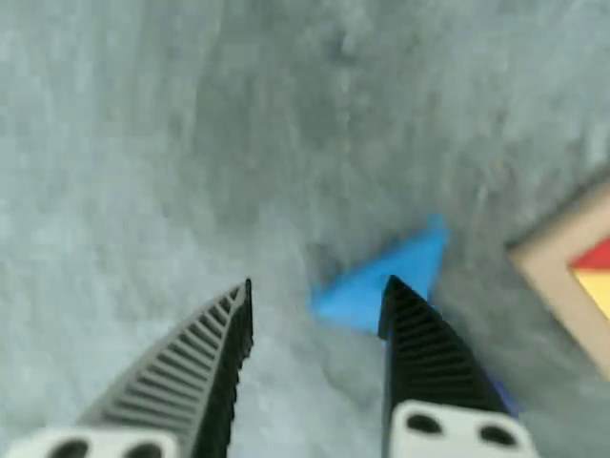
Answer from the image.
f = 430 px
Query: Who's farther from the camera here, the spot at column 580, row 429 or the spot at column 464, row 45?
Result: the spot at column 580, row 429
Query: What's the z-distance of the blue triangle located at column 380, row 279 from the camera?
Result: 0.131 m
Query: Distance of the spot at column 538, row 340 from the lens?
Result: 0.145 m
